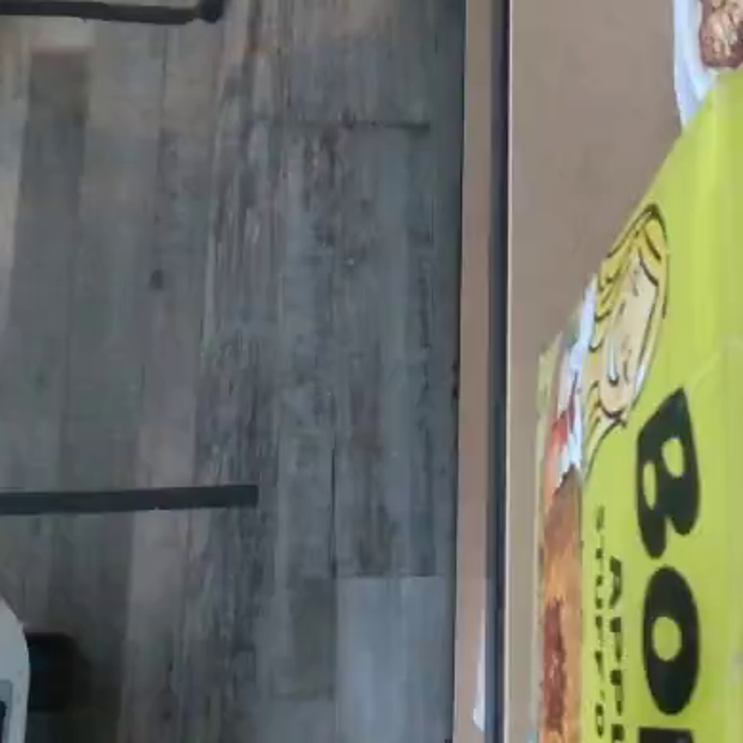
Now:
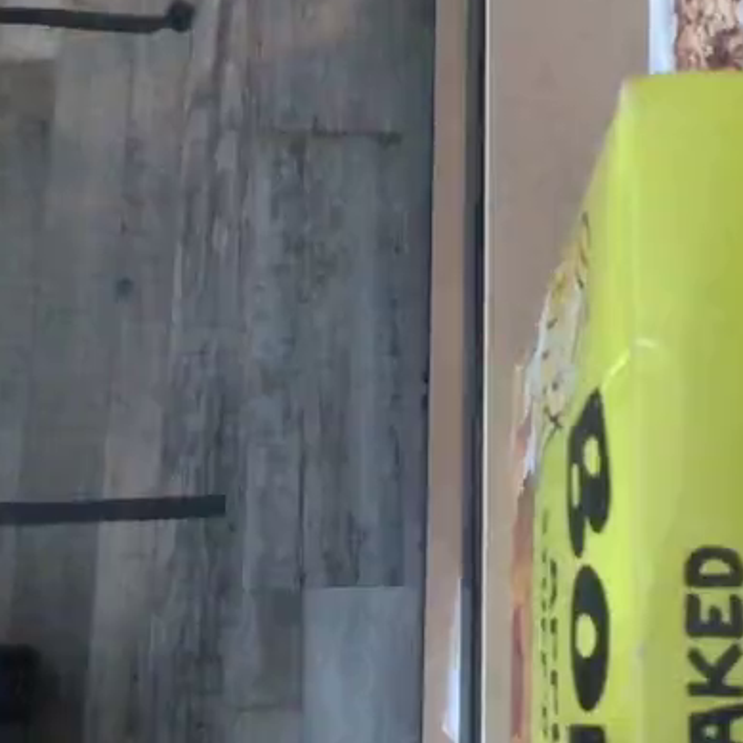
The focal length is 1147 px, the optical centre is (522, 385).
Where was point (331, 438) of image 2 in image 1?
[362, 428]
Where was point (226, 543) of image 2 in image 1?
[259, 532]
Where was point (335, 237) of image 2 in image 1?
[365, 228]
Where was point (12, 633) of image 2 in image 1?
[49, 621]
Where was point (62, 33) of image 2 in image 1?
[95, 25]
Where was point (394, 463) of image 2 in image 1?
[425, 453]
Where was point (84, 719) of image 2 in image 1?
[120, 705]
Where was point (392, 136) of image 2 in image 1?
[422, 127]
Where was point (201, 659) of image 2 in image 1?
[234, 648]
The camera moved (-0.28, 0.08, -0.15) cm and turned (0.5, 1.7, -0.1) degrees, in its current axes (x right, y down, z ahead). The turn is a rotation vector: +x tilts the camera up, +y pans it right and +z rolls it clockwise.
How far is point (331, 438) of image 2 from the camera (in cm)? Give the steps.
Match in image 1: (362, 428)
Lens distortion: small
Without the rotation = (362, 428) rotated by (-0.5, -1.7, 0.1) degrees = (327, 438)
Parallax in x = 327 - 331 = -4 px, too small to triangulate
Depth ~ 102.4 cm
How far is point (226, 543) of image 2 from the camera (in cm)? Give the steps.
Match in image 1: (259, 532)
Lens distortion: small
Without the rotation = (259, 532) rotated by (-0.5, -1.7, 0.1) degrees = (222, 543)
Parallax in x = 222 - 226 = -4 px, too small to triangulate
Depth ~ 99.0 cm
